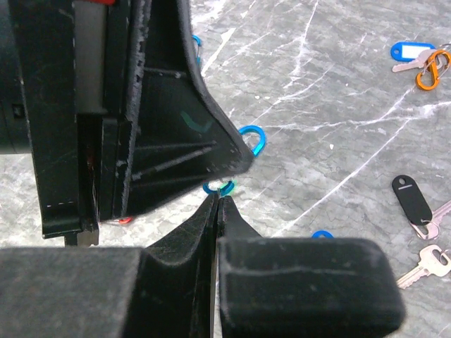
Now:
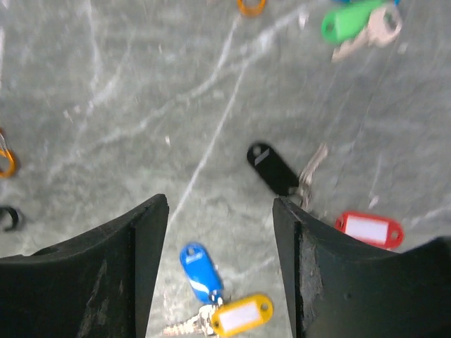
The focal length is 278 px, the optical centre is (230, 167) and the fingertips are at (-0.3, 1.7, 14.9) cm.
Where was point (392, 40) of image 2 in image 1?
out of view
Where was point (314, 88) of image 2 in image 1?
out of view
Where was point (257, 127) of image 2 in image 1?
[406, 165]
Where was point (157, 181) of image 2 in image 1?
[312, 172]
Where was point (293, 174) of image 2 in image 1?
[428, 210]
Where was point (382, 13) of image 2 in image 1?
out of view
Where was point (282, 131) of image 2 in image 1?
[425, 175]
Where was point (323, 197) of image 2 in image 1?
[447, 239]
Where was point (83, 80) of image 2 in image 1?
[280, 82]
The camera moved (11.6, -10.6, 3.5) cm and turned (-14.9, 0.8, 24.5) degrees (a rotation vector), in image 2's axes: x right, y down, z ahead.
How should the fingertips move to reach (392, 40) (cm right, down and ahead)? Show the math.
Match in image 1: out of view, so can't triangulate
Depth ~ 20.5 cm
Right of the camera ~ 12.1 cm
Down from the camera ~ -9.5 cm
Offset = (right, down, depth) - fingertips = (12.1, -9.5, 20.5) - (-0.3, 1.7, 14.9) = (12.4, -11.2, 5.6) cm
Would the fingertips close on that exact spot? no
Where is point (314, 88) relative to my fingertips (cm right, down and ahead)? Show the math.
Match in image 1: out of view, so can't triangulate
Depth ~ 21.1 cm
Right of the camera = (x - centre x) * depth / focal length = (314 - 230) * 21.1 / 278 = 6.4 cm
Down from the camera = (y - centre y) * depth / focal length = (88 - 167) * 21.1 / 278 = -6.0 cm
Offset = (right, down, depth) - fingertips = (6.4, -6.0, 21.1) - (-0.3, 1.7, 14.9) = (6.7, -7.7, 6.2) cm
Would the fingertips close on that exact spot? no
